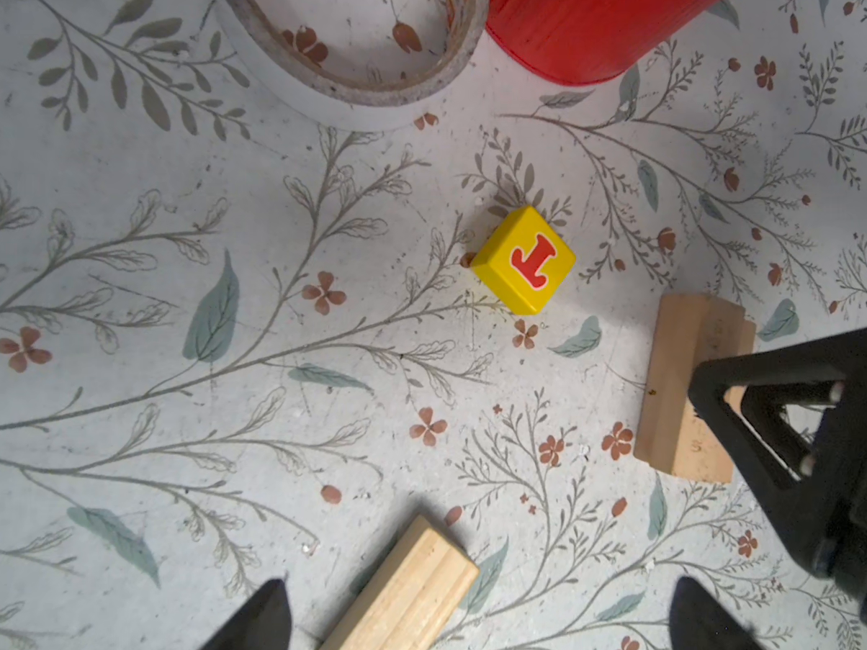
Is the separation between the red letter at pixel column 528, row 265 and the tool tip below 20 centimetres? Yes
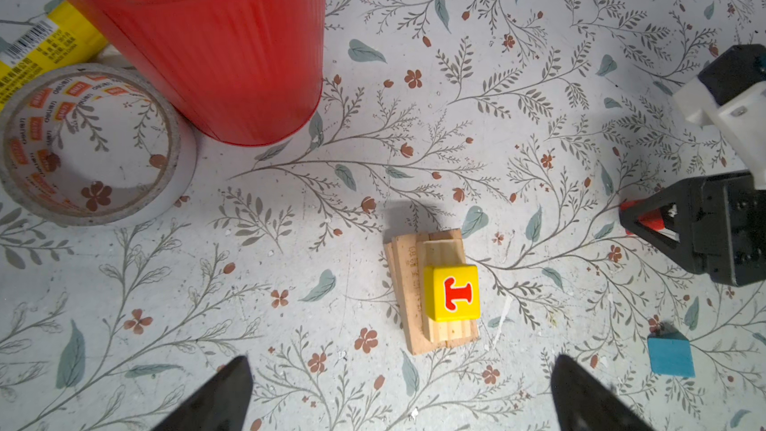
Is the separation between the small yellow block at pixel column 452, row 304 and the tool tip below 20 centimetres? Yes
